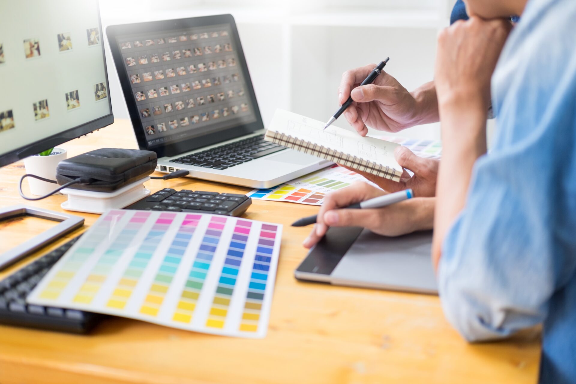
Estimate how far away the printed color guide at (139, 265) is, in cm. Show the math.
Edge pixels: (31, 292), (267, 330)
Physical span ~ 24.5 cm
Span in pixels = sqrt((267 - 31)**2 + (330 - 292)**2) = 239 px
Focal length ~ 850 px
Depth = focal length * physical span / span in pixels = 850 * 24.5 / 239 = 87.1 cm
